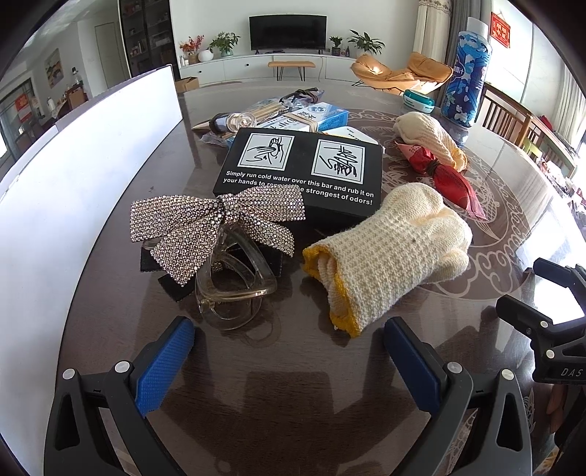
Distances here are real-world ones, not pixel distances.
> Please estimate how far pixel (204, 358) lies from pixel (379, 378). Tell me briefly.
Around 9.3 centimetres.
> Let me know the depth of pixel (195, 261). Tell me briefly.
Estimated at 8.7 centimetres.
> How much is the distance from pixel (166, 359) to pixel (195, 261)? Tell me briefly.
Looks like 4.4 centimetres.
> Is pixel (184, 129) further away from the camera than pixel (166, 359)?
yes
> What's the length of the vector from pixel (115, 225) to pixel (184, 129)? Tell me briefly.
Around 18.7 centimetres, point to point.
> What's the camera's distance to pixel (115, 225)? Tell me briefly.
Maybe 16.1 centimetres.
